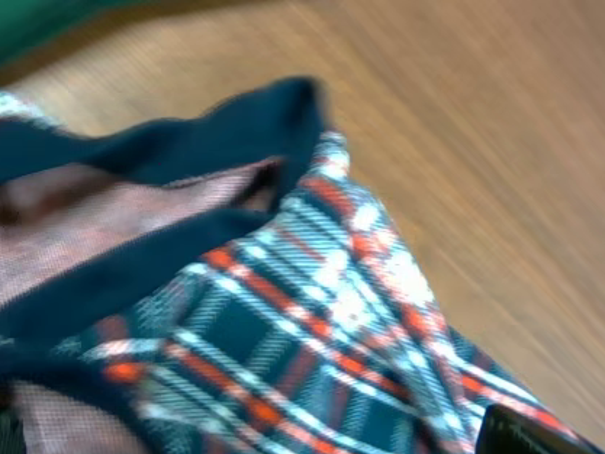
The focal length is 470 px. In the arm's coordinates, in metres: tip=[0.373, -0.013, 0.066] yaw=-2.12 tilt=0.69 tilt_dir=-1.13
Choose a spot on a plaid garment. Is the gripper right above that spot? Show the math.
Plaid garment: pixel (303, 382)
Where the gripper would land: (165, 380)
Error right in the image ≈ 0.052 m
Error up in the image ≈ -0.003 m
Image right, in the arm's axes = (cos(yaw), sin(yaw)) = (cos(-2.12), sin(-2.12)) = (-0.522, -0.853)
Image up, in the arm's axes = (-sin(yaw), cos(yaw)) = (0.853, -0.522)
Move = error right × image right + error up × image up = 0.052 × (-0.522, -0.853) + (-0.003) × (0.853, -0.522) = (-0.030, -0.043) m
New position = tip + move = (0.373, -0.013) + (-0.030, -0.043) = (0.343, -0.056) m
Distance to move = √((-0.030)² + (-0.043)²) = 0.052 m
Lined up (within 0.02 m)? 0.052 ≥ 0.02, so no
